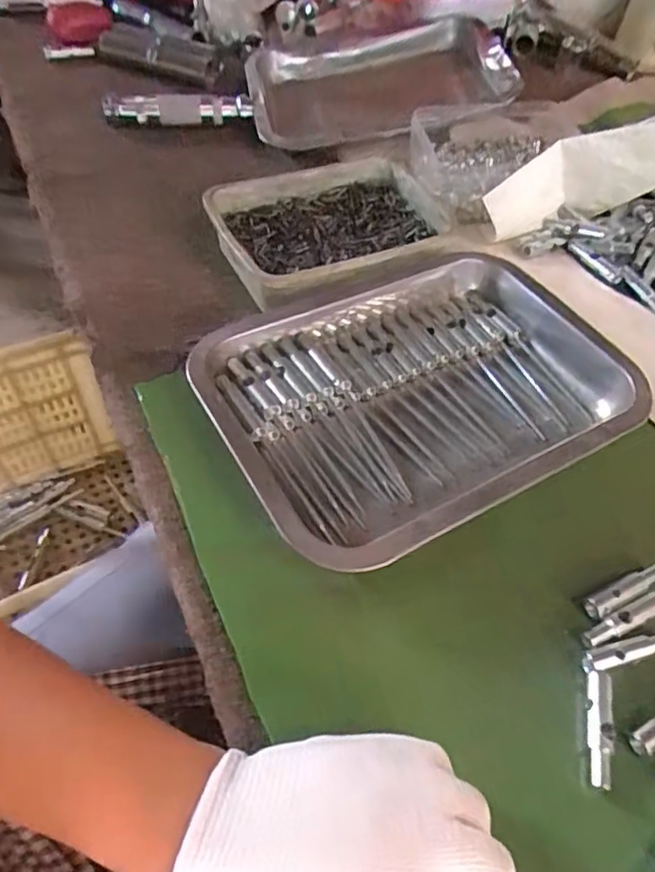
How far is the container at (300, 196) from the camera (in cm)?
48.6
